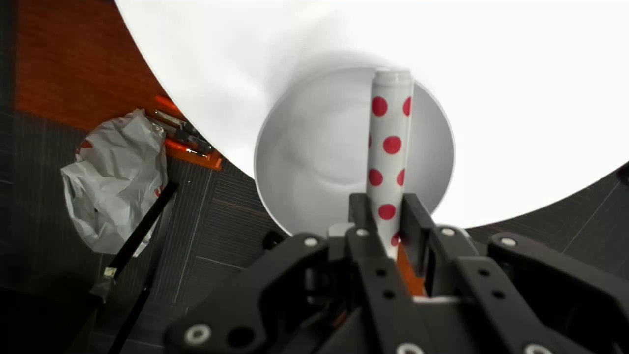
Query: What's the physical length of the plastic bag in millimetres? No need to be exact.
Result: Maybe 350 mm.
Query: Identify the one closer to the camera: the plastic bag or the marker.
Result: Looks like the marker.
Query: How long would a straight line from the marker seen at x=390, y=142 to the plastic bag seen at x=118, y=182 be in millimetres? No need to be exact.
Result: ~912 mm
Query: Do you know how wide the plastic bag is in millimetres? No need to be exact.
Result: 237 mm
